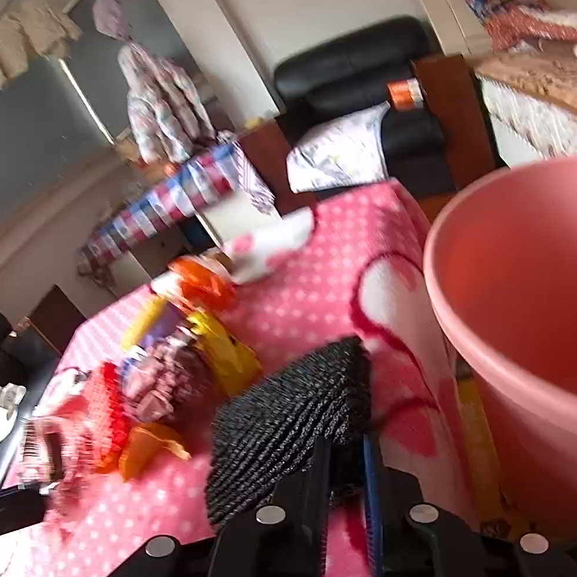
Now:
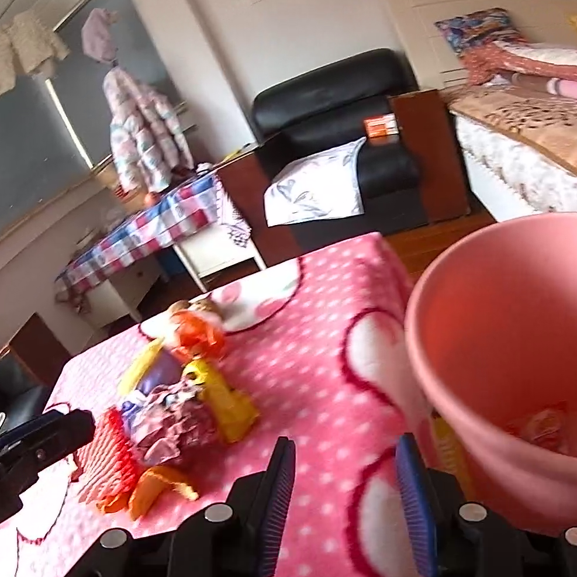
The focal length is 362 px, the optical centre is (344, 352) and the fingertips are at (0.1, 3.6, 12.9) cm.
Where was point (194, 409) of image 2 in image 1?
[187, 358]
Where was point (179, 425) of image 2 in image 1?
[172, 377]
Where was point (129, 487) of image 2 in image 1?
[120, 446]
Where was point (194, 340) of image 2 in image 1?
[197, 290]
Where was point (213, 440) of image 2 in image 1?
[208, 394]
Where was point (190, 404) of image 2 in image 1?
[183, 352]
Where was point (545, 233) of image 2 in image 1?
[575, 177]
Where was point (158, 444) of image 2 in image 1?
[150, 397]
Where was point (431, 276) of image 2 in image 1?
[450, 212]
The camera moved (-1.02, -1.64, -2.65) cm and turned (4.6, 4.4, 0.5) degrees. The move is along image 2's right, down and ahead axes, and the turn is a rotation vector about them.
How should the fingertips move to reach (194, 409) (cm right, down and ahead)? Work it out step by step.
Match in image 1: (187, 358)
Lens distortion: small
With the camera's turn undone = (187, 358) rotated by (-4.6, -4.4, -0.5) degrees = (152, 390)
Disparity in x = 152 - 194 = -42 px
Pixels from centre = 152 - 344 = -192 px
Depth = (focal length * move right - pixels from centre * move ahead) / disparity = (362 * (-1.02) - (-192) * (-2.65)) / (-42) = (-369.24 - 508.8) / (-42) = -878.04 / (-42) = 20.9 cm
Right of the camera ≈ -9.3 cm
Down from the camera ≈ 3.5 cm
From the fingertips = (right, down, depth) - fingertips = (-9.3, 3.5, 20.9) - (0.1, 3.6, 12.9) = (-9.4, -0.1, 8.0) cm
Between the fingers? no
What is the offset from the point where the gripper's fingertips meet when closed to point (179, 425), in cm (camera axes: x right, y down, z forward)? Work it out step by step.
Match in image 1: (172, 377)
Lens distortion: significant, but it mostly cancels in the depth
With the camera's turn undone = (172, 377) rotated by (-4.6, -4.4, -0.5) degrees = (135, 410)
Disparity in x = 135 - 179 = -44 px
Pixels from centre = 135 - 344 = -209 px
Depth = (focal length * move right - pixels from centre * move ahead) / disparity = (362 * (-1.02) - (-209) * (-2.65)) / (-44) = (-369.24 - 553.85) / (-44) = -923.09 / (-44) = 21.0 cm
Right of the camera ≈ -10.6 cm
Down from the camera ≈ 4.7 cm
From the fingertips = (right, down, depth) - fingertips = (-10.6, 4.7, 21.0) - (0.1, 3.6, 12.9) = (-10.7, 1.1, 8.1) cm
Between the fingers? no
